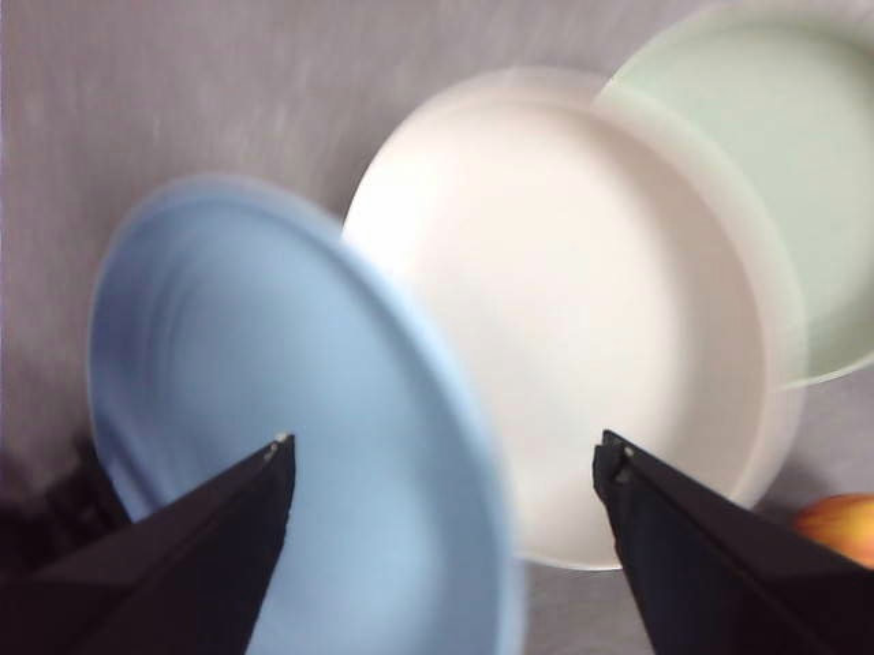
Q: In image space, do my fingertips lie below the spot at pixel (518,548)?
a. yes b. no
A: b
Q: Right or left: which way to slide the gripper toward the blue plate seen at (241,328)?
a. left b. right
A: a
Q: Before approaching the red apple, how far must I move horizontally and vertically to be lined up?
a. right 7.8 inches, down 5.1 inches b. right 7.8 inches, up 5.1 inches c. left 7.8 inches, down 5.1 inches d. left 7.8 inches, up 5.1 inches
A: a
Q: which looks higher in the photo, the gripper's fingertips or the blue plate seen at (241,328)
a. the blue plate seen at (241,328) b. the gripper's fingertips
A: a
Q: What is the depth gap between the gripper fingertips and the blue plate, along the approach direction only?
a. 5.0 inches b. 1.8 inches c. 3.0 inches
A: c
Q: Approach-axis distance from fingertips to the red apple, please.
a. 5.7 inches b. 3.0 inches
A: a
